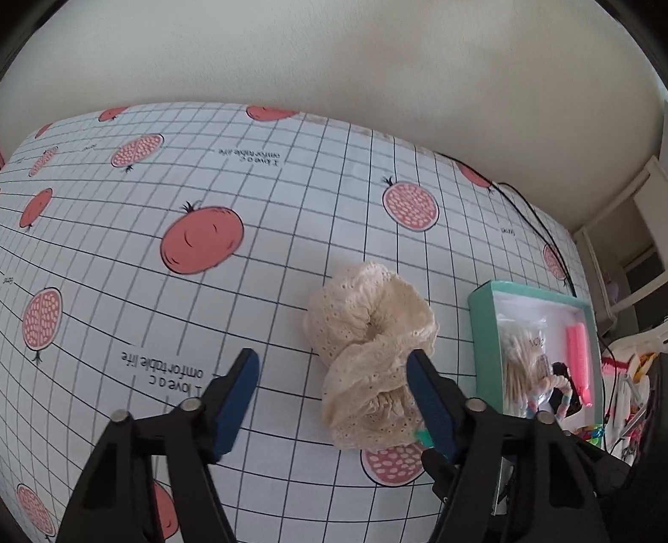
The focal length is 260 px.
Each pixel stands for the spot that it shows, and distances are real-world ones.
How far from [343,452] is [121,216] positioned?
0.27 m

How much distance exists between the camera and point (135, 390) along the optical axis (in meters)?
0.12

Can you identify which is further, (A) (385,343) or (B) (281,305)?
(B) (281,305)

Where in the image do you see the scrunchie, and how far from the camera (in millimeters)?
(370,355), 129 millimeters

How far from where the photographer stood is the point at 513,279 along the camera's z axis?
0.24 meters

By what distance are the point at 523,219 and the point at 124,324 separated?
472 millimetres

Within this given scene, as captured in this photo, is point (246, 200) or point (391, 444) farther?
point (246, 200)

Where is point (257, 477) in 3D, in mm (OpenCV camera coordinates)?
(-47, 125, 119)

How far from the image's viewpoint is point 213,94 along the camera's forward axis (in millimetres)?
324

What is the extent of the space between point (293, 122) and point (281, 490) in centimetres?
35.8

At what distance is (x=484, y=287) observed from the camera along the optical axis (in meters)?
0.19

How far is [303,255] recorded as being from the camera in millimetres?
198

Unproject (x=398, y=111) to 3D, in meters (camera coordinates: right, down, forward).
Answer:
(0.098, -0.242, 0.333)

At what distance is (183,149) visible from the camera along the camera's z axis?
9.04 inches

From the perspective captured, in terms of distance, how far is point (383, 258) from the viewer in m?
0.21

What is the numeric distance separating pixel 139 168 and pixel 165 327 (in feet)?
0.61

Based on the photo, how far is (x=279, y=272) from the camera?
18.7 centimetres

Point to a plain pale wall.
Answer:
(332, 57)
